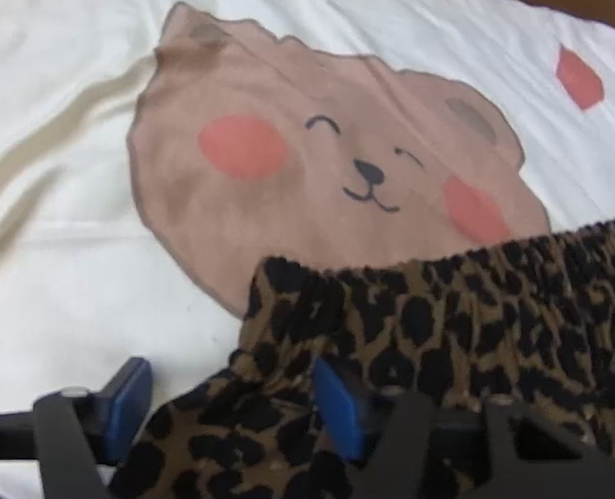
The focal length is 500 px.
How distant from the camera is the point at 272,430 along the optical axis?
135mm

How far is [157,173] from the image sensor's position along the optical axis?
0.187 meters

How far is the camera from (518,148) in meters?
0.261

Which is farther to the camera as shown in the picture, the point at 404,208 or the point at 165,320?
the point at 404,208

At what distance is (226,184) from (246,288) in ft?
0.146

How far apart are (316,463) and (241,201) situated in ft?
0.340

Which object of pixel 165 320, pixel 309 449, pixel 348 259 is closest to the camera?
pixel 309 449

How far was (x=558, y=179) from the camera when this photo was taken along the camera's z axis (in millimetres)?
259

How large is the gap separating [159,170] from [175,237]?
0.031 metres

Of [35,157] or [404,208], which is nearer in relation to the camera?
[35,157]

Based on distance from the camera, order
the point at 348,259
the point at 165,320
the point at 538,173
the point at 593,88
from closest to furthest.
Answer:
the point at 165,320
the point at 348,259
the point at 538,173
the point at 593,88

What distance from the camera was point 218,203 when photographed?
0.188 metres

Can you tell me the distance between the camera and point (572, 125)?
0.297m

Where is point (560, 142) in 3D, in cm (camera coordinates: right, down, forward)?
(16.2, -6.6, 28.0)

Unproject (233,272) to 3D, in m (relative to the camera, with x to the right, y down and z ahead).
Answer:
(-0.027, 0.008, 0.177)

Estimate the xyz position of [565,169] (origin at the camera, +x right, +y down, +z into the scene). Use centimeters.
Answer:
(15.7, -4.7, 26.8)

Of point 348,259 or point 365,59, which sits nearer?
point 348,259

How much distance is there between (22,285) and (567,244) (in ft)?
0.760

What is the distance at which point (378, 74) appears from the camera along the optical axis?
0.257 m

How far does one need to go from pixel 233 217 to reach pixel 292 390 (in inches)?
2.90

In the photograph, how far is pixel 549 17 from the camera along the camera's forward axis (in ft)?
1.226

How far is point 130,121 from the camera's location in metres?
0.196

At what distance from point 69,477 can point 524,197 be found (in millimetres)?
238
